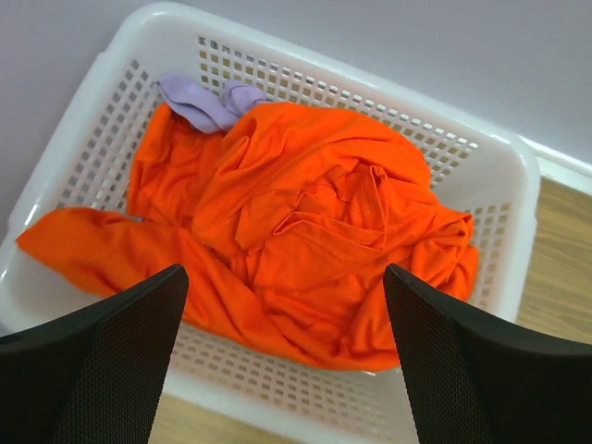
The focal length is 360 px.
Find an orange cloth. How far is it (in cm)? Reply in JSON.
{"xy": [284, 213], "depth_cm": 27.8}
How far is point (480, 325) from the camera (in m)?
0.083
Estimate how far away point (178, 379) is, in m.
0.231
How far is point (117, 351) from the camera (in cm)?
9.4
